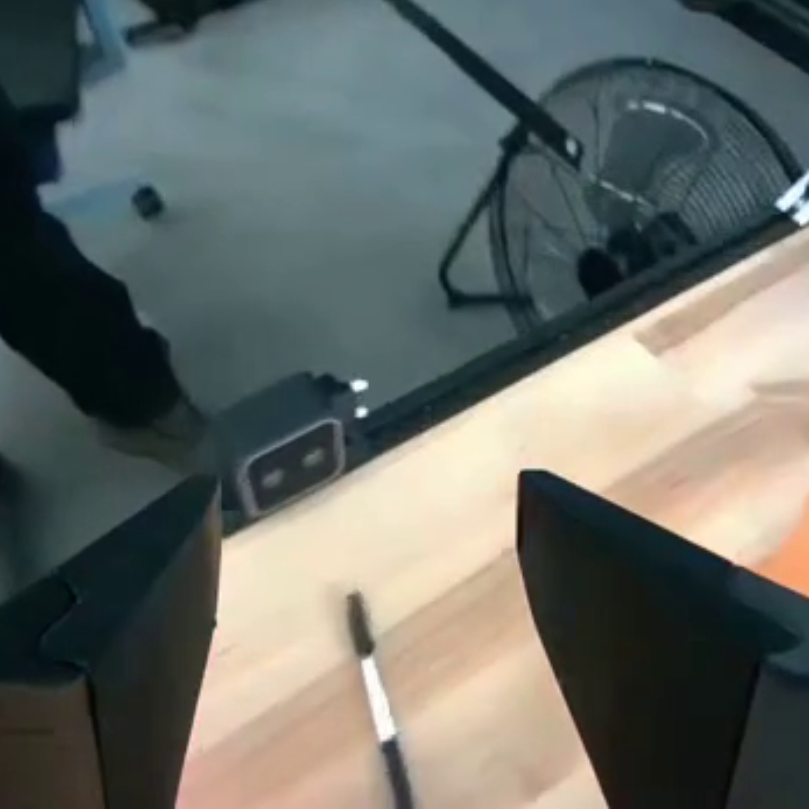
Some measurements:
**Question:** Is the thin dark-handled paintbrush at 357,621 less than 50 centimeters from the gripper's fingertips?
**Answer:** yep

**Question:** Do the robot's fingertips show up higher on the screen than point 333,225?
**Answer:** nope

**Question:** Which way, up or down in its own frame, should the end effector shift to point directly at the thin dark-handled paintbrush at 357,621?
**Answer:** down

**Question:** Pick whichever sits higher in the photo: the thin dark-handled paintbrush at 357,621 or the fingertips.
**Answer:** the fingertips

